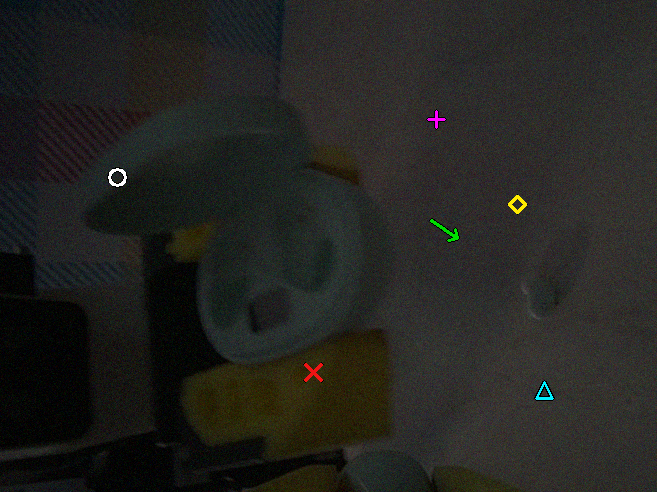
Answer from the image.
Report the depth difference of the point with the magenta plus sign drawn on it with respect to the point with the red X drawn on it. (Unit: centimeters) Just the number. 31.0
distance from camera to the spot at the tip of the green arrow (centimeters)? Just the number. 42.4
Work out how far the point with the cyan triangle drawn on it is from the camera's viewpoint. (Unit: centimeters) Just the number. 34.6
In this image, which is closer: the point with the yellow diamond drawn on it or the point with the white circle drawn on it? point with the white circle drawn on it
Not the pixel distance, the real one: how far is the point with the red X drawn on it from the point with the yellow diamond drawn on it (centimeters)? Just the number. 26.4
